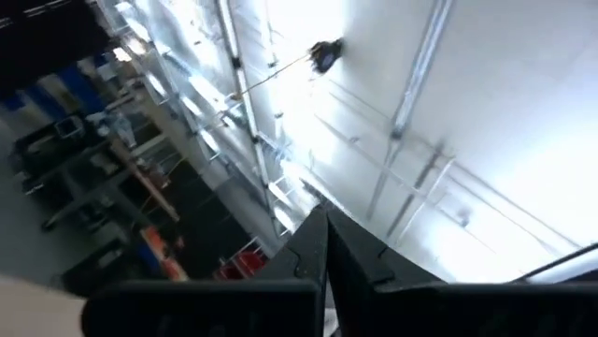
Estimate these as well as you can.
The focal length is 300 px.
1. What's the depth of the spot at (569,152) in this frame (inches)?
73.4 inches
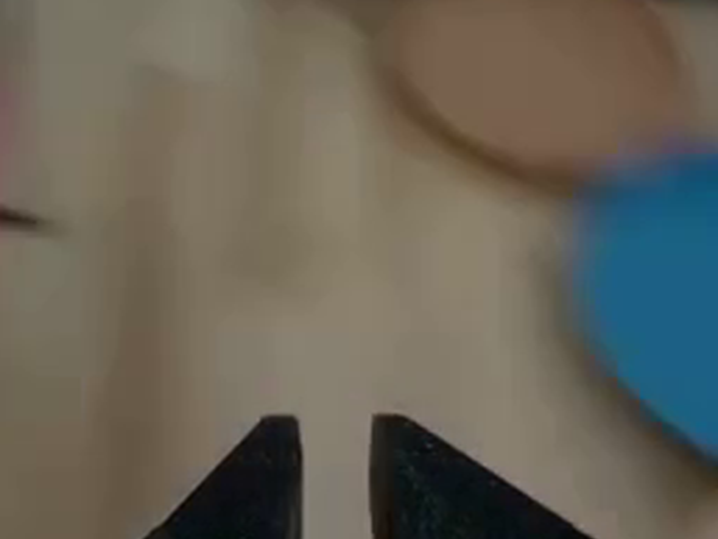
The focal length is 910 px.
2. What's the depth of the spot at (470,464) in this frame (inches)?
3.6 inches
